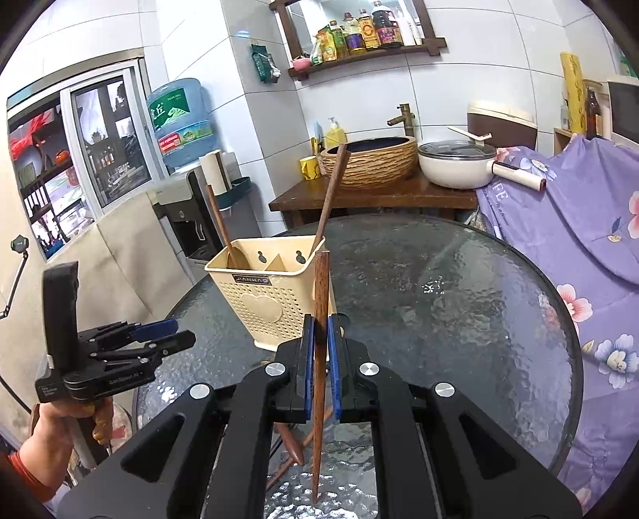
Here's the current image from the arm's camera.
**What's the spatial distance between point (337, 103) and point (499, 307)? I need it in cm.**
Looks like 113.6 centimetres.

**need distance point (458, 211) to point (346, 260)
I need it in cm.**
My estimate is 45.4 centimetres.

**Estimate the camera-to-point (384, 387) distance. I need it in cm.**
I'd estimate 7.0 centimetres.

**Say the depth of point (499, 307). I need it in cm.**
That's 29.9 centimetres.

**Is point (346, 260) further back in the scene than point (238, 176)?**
No

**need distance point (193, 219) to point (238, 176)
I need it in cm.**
Close to 28.6 centimetres.

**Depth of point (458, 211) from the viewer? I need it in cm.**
Around 68.7 centimetres.

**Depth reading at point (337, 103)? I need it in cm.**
Its depth is about 104.2 centimetres.

